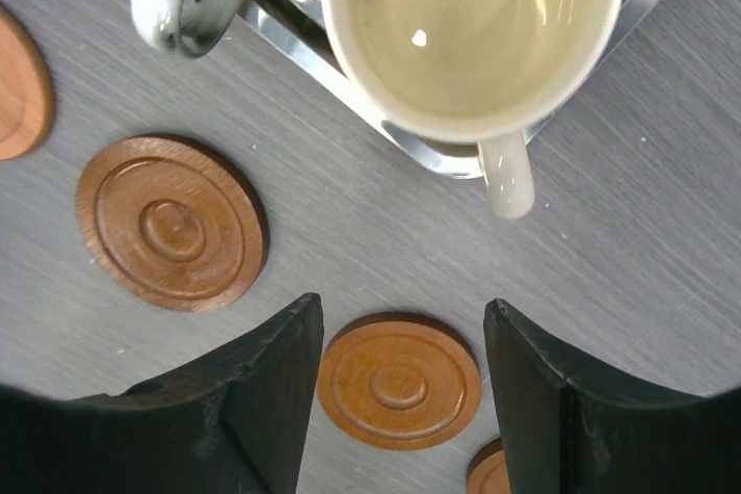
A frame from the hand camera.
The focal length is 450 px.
Estimate the coaster at column 167, row 210's real width, not how big it looks in the image. Measure in millimeters.
107

Say the depth of the coaster at column 167, row 210. Measure in millimeters.
257

